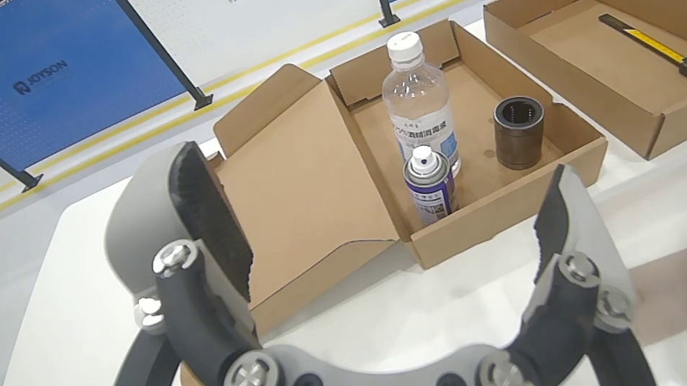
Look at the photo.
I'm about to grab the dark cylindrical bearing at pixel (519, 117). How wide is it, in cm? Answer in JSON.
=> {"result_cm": 4.7}
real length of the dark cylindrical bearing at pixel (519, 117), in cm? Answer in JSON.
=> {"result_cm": 8.1}
